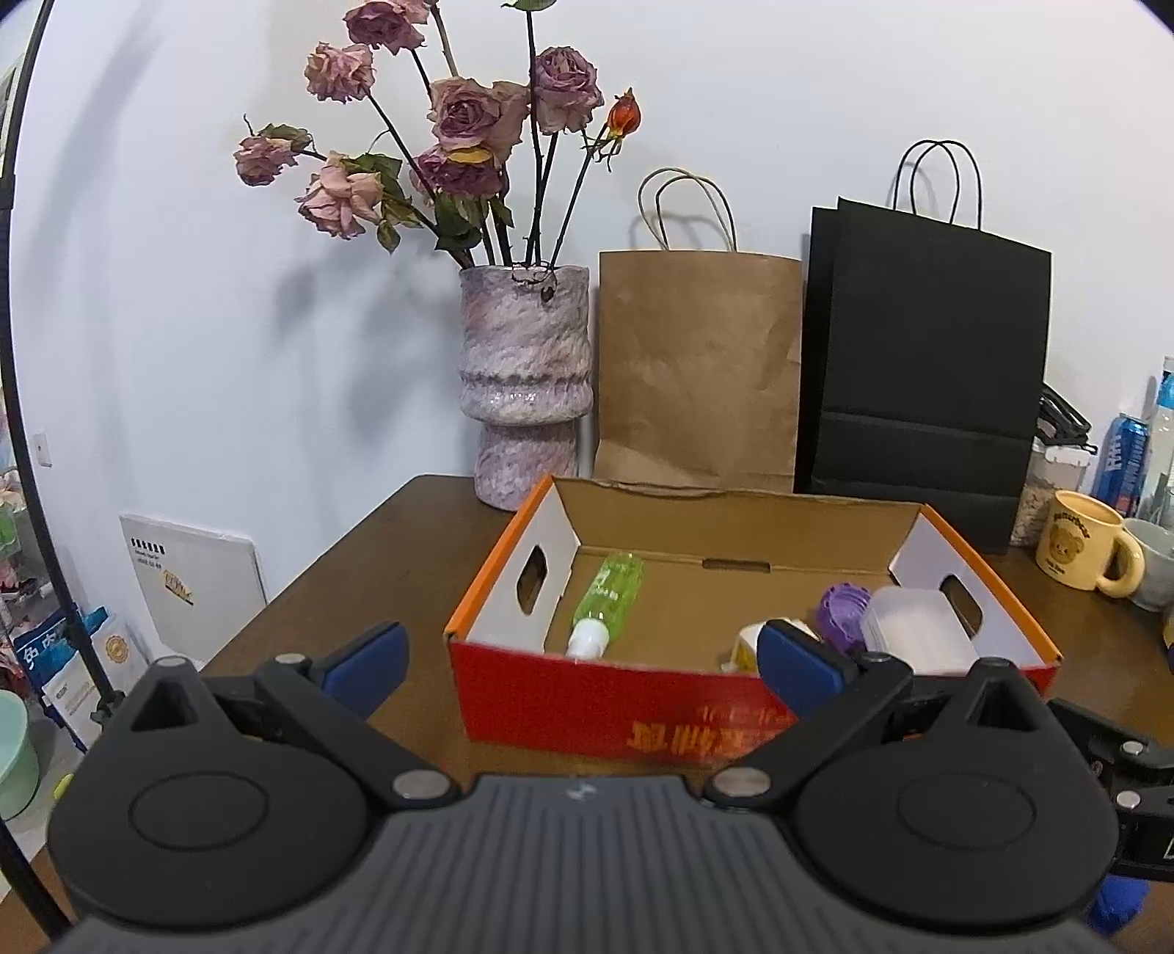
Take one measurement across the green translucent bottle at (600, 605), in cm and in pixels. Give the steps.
Physical size ~ 3.1 cm
Endpoints: (583, 597), (625, 618)
Apparent size = sqrt((625 - 583)**2 + (618 - 597)**2) = 47 px
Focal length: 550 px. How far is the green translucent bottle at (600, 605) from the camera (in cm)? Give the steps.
Depth = focal length * physical size / apparent size = 550 * 3.1 / 47 = 36.3 cm
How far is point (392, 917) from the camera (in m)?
0.036
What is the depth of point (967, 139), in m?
0.417
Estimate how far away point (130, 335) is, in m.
0.681
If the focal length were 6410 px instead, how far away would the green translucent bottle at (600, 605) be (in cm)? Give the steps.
Depth = focal length * physical size / apparent size = 6410 * 3.1 / 47 = 422.8 cm
